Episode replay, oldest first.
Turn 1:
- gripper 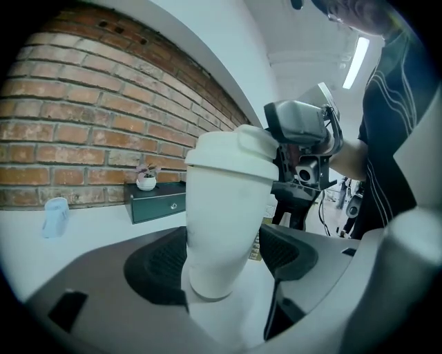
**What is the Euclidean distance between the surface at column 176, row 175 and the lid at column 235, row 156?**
453 mm

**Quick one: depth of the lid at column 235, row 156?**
57 mm

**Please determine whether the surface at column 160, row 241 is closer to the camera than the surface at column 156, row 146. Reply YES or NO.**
YES

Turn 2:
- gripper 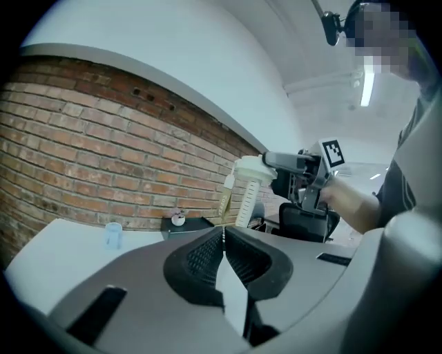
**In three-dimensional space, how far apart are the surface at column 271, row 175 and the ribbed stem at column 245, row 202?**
69 mm

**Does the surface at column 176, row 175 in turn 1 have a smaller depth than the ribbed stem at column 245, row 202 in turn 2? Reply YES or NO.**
NO

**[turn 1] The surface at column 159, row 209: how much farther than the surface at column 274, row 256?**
206 mm

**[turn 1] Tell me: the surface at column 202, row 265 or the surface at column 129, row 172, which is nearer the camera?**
The surface at column 202, row 265

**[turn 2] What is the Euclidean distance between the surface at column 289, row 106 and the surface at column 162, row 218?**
2320 mm

